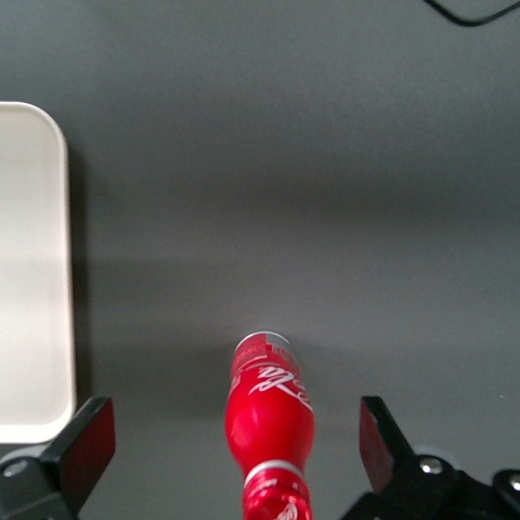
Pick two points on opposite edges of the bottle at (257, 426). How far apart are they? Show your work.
True size ~ 4.8 cm
Edges: (225, 426), (313, 426)
Size in pixels = 313 - 225 = 88 px
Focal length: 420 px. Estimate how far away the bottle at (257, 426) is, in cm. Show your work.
Depth = focal length * true size / size in pixels = 420 * 4.8 / 88 = 22.9 cm
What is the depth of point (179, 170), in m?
0.327
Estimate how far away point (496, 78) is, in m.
0.331
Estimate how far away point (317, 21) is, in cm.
32.4
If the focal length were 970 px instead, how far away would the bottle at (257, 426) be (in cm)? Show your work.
Depth = focal length * true size / size in pixels = 970 * 4.8 / 88 = 52.9 cm
